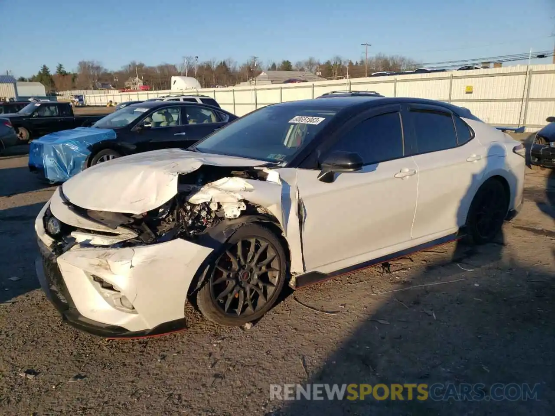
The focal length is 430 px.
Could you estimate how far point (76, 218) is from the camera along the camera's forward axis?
3.04 meters

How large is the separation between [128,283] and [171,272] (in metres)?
0.27

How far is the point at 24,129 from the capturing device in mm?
16797

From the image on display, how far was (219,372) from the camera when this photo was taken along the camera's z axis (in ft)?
9.14

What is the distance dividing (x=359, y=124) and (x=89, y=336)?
2.80 m

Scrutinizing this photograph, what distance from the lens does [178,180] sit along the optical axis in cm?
336

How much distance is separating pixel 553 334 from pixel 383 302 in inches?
49.2

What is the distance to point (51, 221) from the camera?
10.5 feet

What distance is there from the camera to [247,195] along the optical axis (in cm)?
309

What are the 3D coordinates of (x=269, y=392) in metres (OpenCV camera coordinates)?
(-0.05, 1.11, 2.59)

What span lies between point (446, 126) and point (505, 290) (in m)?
1.75

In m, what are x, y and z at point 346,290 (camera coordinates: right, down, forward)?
(0.63, 0.75, 3.93)

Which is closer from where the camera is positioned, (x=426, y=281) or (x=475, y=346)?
(x=475, y=346)

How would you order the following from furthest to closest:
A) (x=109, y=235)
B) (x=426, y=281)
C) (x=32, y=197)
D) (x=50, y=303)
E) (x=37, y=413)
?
(x=32, y=197), (x=426, y=281), (x=50, y=303), (x=109, y=235), (x=37, y=413)

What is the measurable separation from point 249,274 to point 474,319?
1.84m

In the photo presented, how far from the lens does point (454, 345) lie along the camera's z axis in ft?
10.1

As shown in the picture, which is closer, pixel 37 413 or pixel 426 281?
pixel 37 413

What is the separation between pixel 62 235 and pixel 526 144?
15.6m

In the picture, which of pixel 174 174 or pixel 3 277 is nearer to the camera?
pixel 174 174

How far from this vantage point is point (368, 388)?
2629 millimetres

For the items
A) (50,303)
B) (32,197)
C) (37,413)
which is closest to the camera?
(37,413)

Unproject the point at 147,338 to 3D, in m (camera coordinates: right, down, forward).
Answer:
(-0.96, 0.97, 3.17)

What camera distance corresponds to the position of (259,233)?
3.15 m
